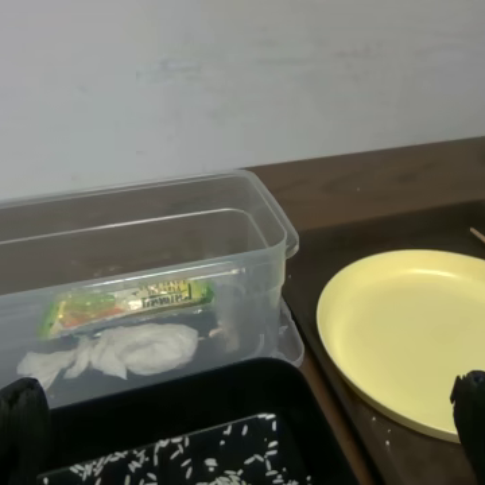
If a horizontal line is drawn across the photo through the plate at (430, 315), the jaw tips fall below it.
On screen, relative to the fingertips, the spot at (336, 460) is lower.
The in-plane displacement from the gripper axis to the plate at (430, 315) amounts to 6 in right and 5 in down.
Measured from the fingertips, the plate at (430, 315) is 11 in away.
